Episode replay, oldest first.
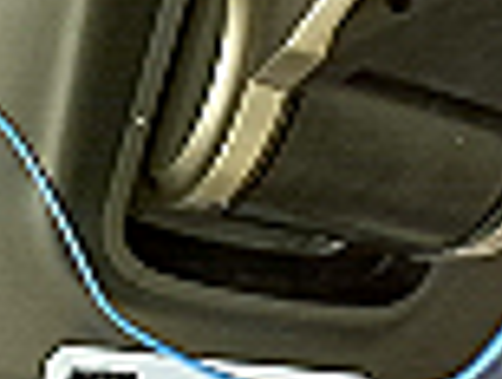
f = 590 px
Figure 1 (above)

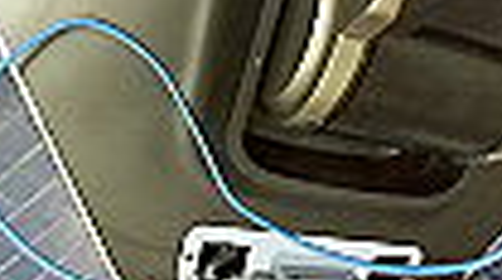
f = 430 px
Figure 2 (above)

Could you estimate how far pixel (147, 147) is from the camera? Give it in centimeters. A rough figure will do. Approx. 30 cm.
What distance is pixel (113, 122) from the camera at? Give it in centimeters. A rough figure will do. Approx. 29 cm.
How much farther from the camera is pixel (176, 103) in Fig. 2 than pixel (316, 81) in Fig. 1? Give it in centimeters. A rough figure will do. 8 cm.
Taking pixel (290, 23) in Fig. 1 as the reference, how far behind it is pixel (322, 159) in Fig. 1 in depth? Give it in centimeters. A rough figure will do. Approx. 4 cm.
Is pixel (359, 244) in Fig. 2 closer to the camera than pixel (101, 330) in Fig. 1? No.
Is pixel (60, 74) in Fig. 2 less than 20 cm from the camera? No.
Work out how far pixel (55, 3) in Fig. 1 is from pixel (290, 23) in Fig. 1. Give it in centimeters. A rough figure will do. Approx. 13 cm.
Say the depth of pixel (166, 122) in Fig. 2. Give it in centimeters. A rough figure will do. Approx. 30 cm.
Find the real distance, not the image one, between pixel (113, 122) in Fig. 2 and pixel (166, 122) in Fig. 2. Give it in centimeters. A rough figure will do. Approx. 4 cm.
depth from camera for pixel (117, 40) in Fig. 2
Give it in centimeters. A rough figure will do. Approx. 28 cm.
